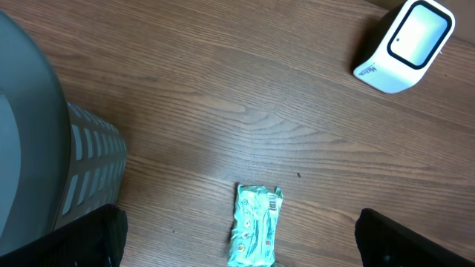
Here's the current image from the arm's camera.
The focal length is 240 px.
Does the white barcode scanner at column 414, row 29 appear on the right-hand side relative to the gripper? yes
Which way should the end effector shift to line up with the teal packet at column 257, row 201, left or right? I'd say right.
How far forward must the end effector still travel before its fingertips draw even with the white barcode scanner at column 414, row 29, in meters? Still 0.319 meters.
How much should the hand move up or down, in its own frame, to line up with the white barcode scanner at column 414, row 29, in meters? Move 0.056 meters up.
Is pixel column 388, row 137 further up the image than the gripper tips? Yes.
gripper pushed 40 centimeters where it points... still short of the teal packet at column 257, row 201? no
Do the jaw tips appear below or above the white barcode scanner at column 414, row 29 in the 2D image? In the 2D image, the jaw tips are below the white barcode scanner at column 414, row 29.
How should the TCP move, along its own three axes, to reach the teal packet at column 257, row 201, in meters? The gripper should go 0.030 meters right, 0.184 meters down and 0.217 meters forward.
